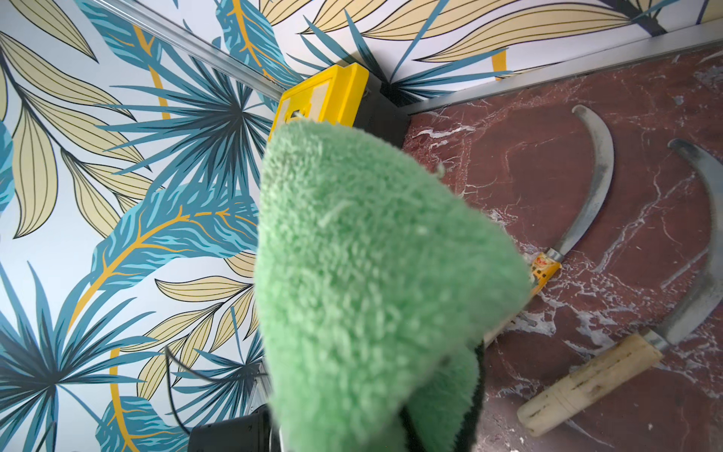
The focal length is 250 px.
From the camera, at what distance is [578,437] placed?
0.23 metres

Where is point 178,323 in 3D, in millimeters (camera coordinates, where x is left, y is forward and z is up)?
(470, 676, -251)

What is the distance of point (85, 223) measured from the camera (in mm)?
547

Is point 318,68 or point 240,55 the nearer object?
point 318,68

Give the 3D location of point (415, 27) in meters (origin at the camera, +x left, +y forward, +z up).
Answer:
(-0.088, 0.365, 0.261)

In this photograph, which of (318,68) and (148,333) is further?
(148,333)

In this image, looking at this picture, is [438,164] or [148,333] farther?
[148,333]

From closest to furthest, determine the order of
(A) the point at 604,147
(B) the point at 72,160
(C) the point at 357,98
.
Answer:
(A) the point at 604,147 < (C) the point at 357,98 < (B) the point at 72,160

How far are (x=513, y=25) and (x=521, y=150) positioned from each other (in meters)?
0.14

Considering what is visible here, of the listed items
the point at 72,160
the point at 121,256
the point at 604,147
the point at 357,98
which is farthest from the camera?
the point at 121,256

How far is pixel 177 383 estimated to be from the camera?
0.70 m

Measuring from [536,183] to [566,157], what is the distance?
38mm

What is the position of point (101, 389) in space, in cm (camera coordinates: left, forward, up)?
(60.9, 61.0, -37.6)

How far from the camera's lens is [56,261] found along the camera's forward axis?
53.1cm

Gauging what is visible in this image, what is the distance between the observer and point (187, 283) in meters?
0.67

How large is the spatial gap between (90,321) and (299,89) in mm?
684

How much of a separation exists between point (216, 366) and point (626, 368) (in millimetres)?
879

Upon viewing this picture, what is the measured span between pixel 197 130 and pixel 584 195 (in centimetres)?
75.8

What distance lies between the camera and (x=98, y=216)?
556mm

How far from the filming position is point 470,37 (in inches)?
13.74

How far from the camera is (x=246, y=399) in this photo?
32.31 inches

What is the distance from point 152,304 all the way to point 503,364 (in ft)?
2.51

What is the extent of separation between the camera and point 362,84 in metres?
0.42
